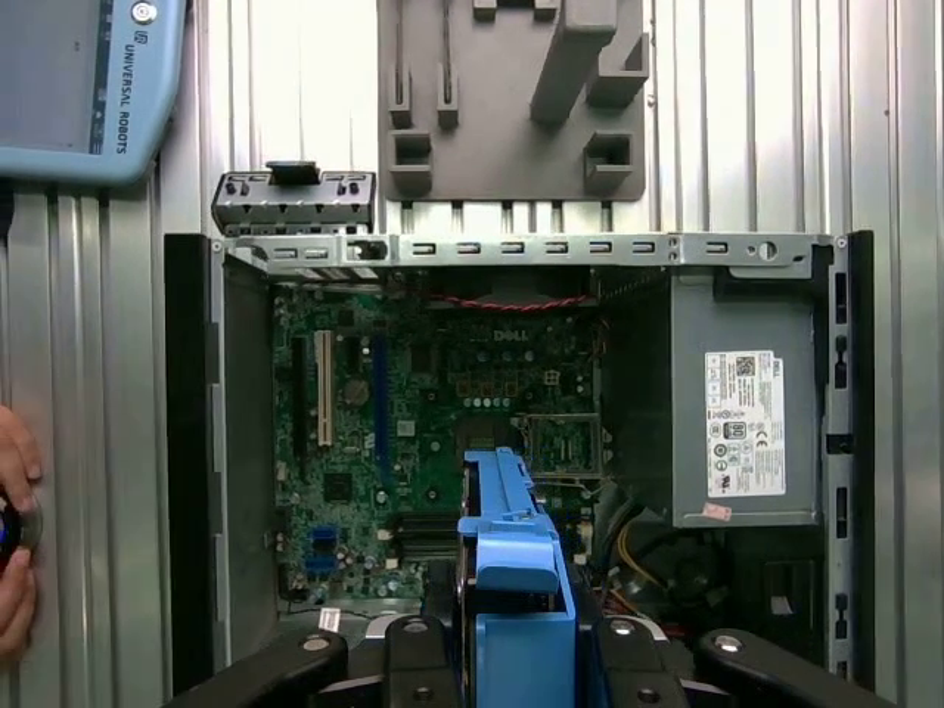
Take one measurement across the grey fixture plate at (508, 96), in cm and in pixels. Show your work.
Physical span: about 21.0 cm
Edges: (379, 101), (645, 101)
Span in the image = 645 - 379 = 266 px
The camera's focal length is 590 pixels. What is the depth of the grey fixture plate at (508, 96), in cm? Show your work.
Distance = focal length * physical span / span in the image = 590 * 21.0 / 266 = 46.6 cm
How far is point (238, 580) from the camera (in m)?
0.321
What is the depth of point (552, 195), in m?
0.460
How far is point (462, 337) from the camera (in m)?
0.446
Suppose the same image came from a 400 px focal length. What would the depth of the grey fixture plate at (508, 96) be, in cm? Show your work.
Distance = focal length * physical span / span in the image = 400 * 21.0 / 266 = 31.6 cm
